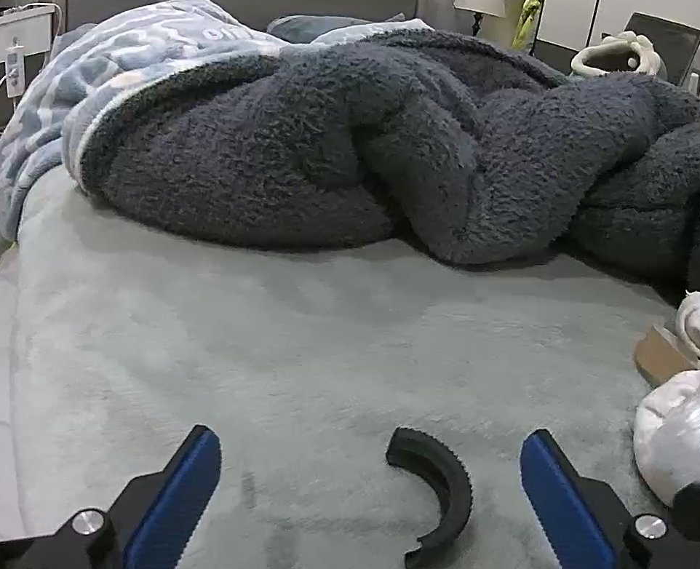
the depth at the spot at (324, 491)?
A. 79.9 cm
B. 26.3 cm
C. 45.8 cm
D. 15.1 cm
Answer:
D.
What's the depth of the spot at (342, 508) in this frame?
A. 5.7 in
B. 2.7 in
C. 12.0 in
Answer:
A.
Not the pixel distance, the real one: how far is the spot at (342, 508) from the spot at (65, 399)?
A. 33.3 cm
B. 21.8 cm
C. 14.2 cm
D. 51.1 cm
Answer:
C.
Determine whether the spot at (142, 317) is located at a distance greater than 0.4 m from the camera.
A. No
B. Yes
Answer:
A.
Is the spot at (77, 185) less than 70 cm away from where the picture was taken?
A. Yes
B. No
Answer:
A.
